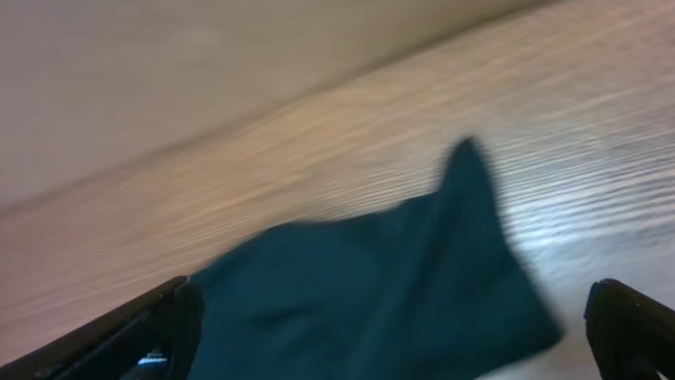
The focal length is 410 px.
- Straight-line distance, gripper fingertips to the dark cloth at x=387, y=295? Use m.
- 0.194 m
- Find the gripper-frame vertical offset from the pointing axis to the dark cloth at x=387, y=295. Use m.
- 0.134 m down
